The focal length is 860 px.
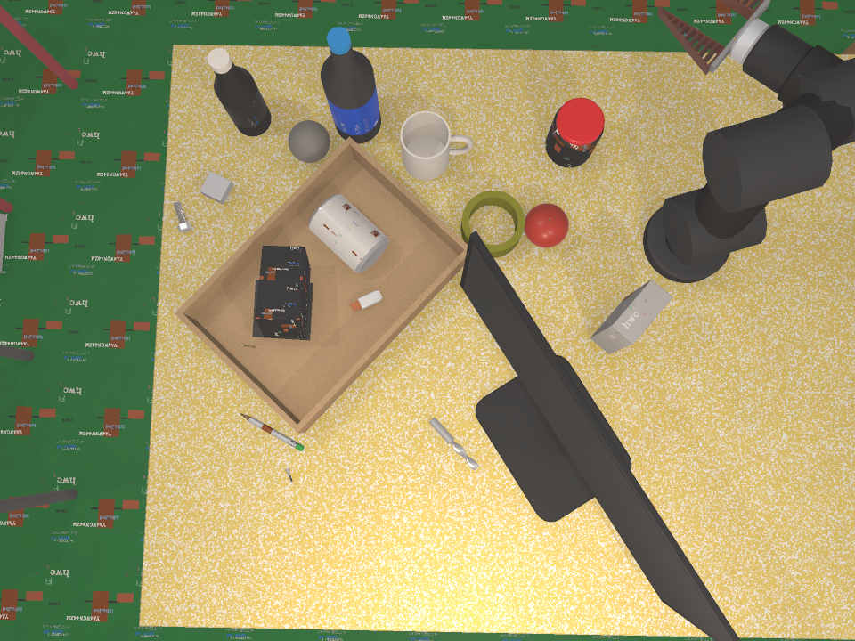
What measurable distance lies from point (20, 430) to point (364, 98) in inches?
59.34

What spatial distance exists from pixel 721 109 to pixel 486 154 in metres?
0.394

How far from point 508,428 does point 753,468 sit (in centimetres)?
38.6

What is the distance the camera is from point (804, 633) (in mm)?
1298

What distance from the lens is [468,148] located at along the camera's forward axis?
134.3 centimetres

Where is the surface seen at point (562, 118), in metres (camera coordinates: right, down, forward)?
(0.202, -0.302, 1.280)

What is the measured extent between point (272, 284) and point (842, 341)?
89.3 centimetres

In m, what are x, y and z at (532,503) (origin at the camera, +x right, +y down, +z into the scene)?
(0.161, 0.281, 1.315)

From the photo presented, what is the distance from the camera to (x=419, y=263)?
53.97 inches

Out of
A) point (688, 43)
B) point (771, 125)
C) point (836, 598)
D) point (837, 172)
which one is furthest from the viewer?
point (837, 172)

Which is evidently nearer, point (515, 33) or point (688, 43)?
point (688, 43)

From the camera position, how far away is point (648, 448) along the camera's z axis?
1.335m

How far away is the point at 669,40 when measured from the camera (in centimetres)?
234.8

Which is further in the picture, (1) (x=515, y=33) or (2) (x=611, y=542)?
(1) (x=515, y=33)

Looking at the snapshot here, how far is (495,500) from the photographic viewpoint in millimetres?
1325

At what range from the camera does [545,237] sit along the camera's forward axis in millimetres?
1321

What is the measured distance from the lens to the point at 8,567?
2.175 metres
